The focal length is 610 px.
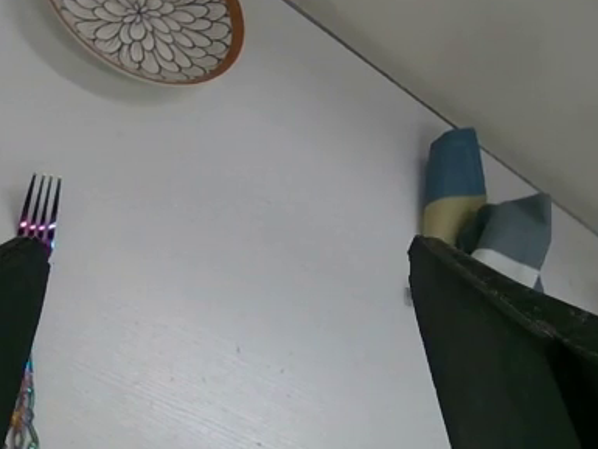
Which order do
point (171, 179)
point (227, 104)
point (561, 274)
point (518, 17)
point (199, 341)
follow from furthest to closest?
point (561, 274) → point (518, 17) → point (227, 104) → point (171, 179) → point (199, 341)

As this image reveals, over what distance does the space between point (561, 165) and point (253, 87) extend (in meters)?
0.468

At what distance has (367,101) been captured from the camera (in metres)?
0.722

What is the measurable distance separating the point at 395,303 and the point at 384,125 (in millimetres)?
224

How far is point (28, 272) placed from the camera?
13.5 centimetres

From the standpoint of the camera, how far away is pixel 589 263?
86.6 centimetres

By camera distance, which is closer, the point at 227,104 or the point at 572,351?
the point at 572,351

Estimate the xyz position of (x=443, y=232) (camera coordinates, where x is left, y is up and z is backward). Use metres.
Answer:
(-0.155, -0.007, -0.674)

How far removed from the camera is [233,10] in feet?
1.988

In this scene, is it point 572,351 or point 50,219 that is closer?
point 572,351

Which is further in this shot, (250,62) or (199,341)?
(250,62)

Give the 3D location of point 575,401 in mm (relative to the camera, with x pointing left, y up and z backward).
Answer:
(-34, -22, -80)

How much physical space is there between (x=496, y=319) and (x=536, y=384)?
1.5cm

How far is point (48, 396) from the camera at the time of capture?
402mm

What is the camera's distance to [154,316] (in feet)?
1.531

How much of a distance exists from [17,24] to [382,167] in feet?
1.321

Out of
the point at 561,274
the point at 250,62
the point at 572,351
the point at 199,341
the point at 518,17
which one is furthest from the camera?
the point at 561,274

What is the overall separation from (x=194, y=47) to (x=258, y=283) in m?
0.241

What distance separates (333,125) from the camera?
0.671m

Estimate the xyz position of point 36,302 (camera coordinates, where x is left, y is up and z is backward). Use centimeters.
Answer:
(6.2, -1.8, -14.0)

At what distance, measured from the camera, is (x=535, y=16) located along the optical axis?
68.7 cm

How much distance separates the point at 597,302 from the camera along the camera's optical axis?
836 mm

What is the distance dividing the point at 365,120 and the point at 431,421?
33.0 centimetres
